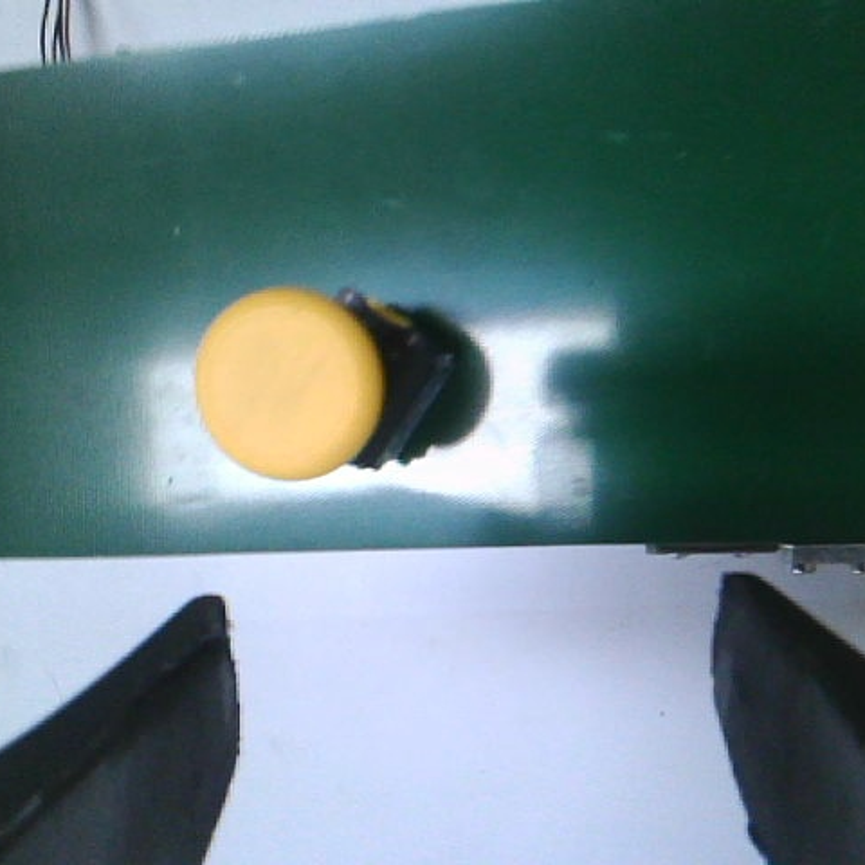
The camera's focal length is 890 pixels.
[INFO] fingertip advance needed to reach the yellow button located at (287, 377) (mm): 69
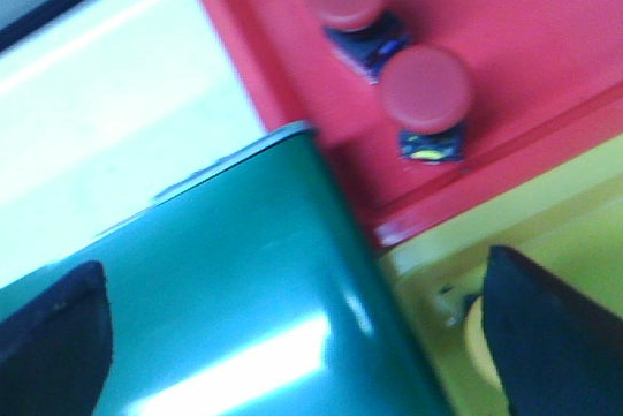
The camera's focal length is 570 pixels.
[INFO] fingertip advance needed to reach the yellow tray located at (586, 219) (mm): 143
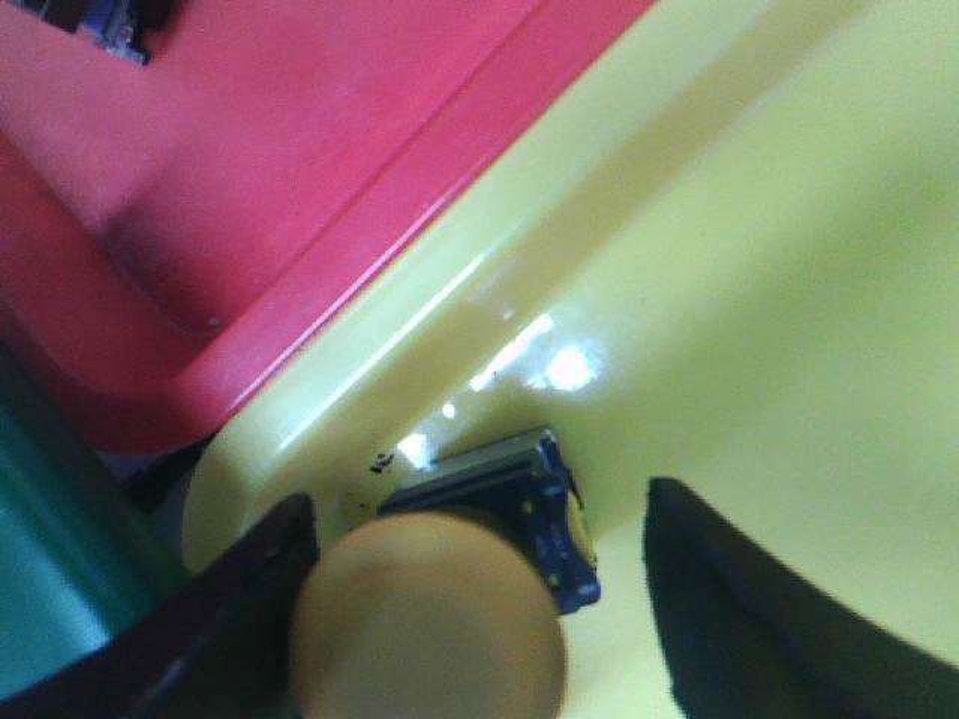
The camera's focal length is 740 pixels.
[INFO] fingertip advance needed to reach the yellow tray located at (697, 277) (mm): 59
